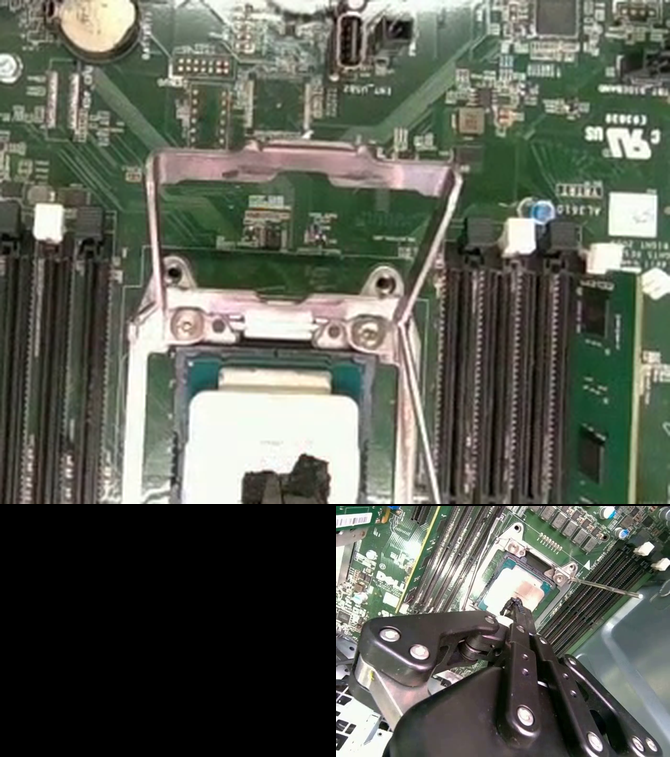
Q1. Find the distance between the motherboard at x=201, y=85 and the camera.
a. 11.3 cm b. 19.7 cm c. 34.2 cm
A1. b. 19.7 cm

Q2. Estimate how far from the lens the spot at pixel x=453, y=417 is.
a. 136.0 cm b. 20.8 cm c. 72.7 cm d. 38.9 cm
A2. b. 20.8 cm

Q3. Does the spot at pixel x=364, y=255 lie beyond 50 cm of the camera?
a. Yes b. No
A3. b. No

Q4. Estimate the camera's range to the spot at pixel x=387, y=245.
a. 12.3 cm b. 20.6 cm c. 34.5 cm
A4. b. 20.6 cm

Q5. Find the depth of the spot at pixel x=385, y=230.
a. 20.6 cm b. 37.1 cm c. 6.3 cm d. 11.4 cm
A5. a. 20.6 cm

Q6. Range to the spot at pixel x=121, y=16?
a. 18.7 cm b. 39.2 cm
A6. a. 18.7 cm

